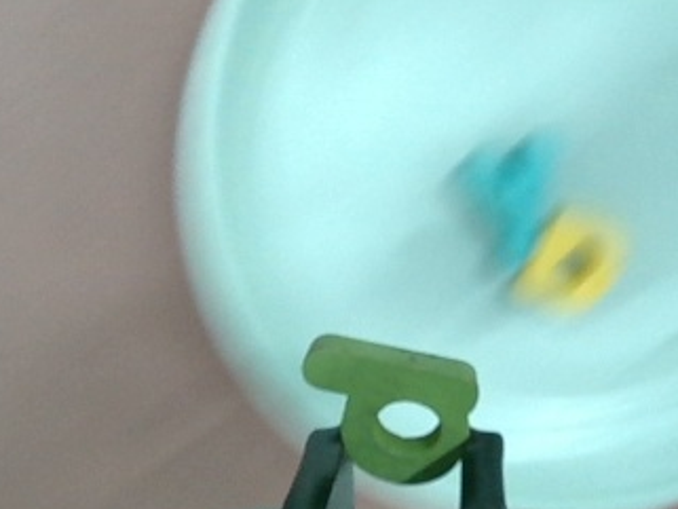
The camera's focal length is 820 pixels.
estimated depth of point (387, 45) (inches): 7.9
point (387, 425) to point (609, 497) dist (inches): 4.0
point (387, 425) z-depth (inches): 6.3
point-to-point distance point (617, 444)–point (588, 161) (inches): 3.3
lens-to-point (396, 180) distance (inches): 8.4
point (588, 161) z-depth (inches): 8.4
